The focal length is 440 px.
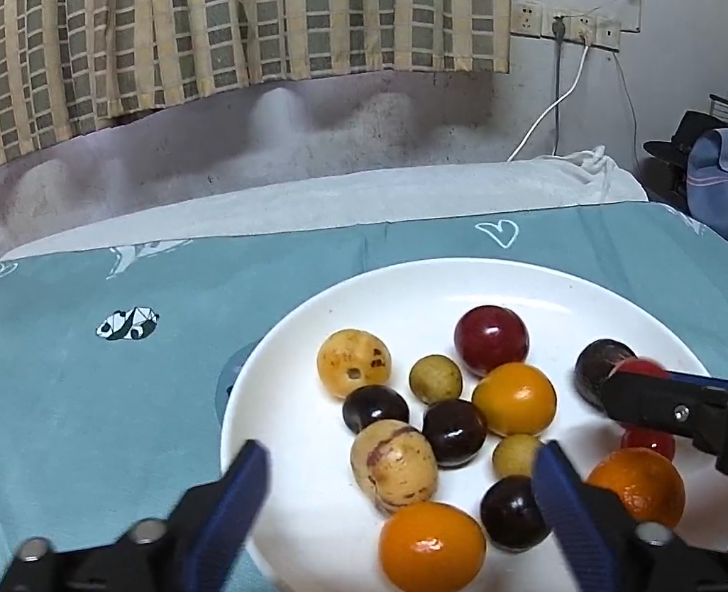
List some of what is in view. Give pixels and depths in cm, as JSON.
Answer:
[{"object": "white plate", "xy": [549, 284], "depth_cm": 27.6}, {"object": "orange", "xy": [432, 549], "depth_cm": 12.9}]

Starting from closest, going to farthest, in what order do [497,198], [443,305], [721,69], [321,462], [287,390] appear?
[321,462], [287,390], [443,305], [497,198], [721,69]

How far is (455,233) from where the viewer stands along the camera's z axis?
39.0 cm

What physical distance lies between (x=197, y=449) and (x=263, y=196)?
0.345 meters

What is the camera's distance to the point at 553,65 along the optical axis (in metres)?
0.908

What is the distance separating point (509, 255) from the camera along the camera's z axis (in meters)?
0.354

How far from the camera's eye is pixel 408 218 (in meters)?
0.424

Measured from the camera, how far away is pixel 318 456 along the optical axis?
0.203 m

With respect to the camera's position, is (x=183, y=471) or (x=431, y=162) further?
(x=431, y=162)

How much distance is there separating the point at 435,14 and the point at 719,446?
83.3cm

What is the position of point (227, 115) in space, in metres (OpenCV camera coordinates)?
(-0.304, -0.399, 0.872)

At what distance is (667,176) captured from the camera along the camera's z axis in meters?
0.984

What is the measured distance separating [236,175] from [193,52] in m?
0.334

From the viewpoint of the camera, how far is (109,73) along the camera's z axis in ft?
2.013

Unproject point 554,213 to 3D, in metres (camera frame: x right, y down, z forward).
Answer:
(0.188, -0.086, 0.402)

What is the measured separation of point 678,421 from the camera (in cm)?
10.9

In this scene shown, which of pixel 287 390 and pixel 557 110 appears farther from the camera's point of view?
pixel 557 110

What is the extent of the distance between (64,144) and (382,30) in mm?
753
